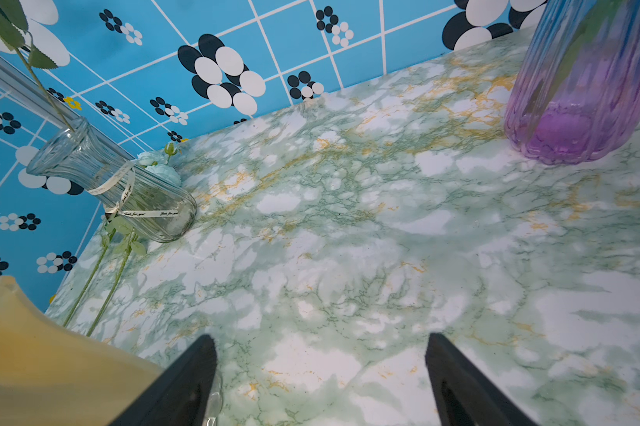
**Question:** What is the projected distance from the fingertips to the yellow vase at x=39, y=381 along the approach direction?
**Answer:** 3.8 centimeters forward.

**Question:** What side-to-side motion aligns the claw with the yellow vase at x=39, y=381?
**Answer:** 17.9 centimeters left, approximately.

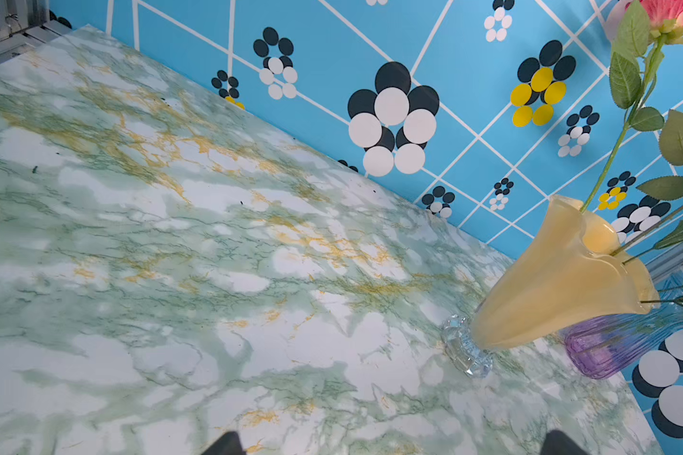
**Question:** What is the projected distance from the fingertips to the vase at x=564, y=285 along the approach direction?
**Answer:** 22.1 centimeters forward.

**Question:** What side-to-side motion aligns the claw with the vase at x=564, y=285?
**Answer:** 18.0 centimeters right, approximately.

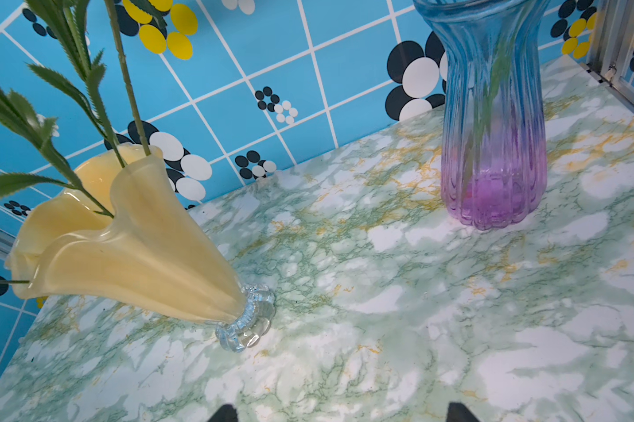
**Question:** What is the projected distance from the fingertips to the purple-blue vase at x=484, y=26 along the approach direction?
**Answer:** 19.0 centimeters forward.

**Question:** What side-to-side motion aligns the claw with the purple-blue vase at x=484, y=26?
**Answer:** 10.2 centimeters right, approximately.

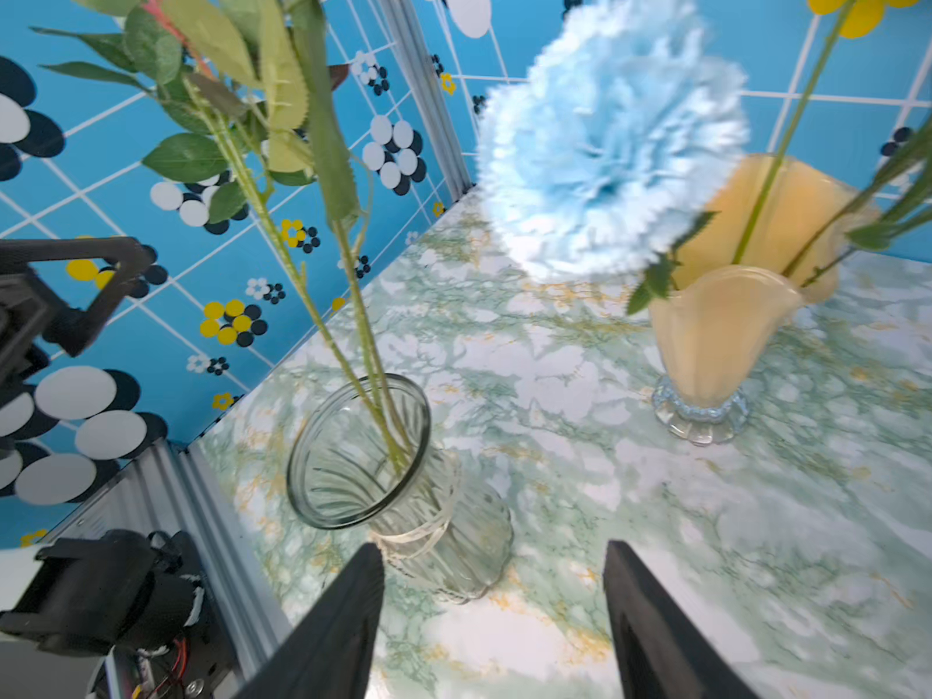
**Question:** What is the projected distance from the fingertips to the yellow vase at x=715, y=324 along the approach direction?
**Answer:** 17.5 centimeters forward.

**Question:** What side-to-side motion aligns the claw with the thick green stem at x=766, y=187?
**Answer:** 20.0 centimeters right, approximately.

